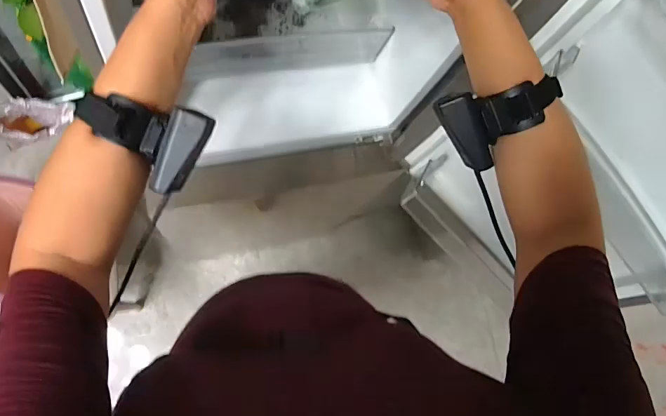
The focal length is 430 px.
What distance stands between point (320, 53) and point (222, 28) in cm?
19.2

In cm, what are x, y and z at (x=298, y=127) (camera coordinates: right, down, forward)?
(-6.1, -14.6, 77.1)

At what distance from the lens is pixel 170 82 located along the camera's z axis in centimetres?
31.8

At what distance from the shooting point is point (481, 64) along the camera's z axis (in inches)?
13.08

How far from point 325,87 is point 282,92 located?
0.083 meters

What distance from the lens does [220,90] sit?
72.8 cm

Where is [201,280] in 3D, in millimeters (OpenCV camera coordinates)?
(-428, 246, 1370)

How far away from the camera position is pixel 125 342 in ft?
4.188

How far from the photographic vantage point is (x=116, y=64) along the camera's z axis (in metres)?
0.290

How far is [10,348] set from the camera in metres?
0.205

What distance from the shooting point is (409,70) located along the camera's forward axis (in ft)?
2.237

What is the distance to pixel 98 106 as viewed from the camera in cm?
27.7

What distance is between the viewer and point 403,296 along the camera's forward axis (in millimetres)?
1508

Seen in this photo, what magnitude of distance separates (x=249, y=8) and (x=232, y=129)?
249 mm

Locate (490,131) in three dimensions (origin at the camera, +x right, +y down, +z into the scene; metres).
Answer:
(0.136, -0.062, 0.346)
